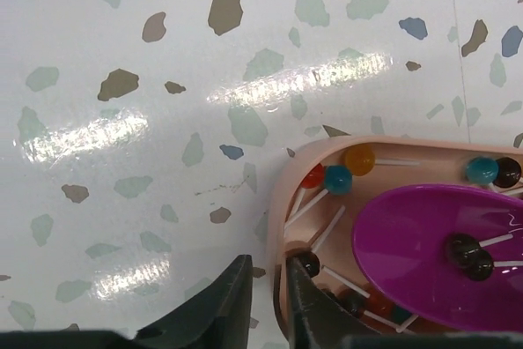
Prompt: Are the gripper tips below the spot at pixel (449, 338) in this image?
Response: no

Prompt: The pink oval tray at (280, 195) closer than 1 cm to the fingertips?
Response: no

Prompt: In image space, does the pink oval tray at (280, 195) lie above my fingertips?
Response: yes

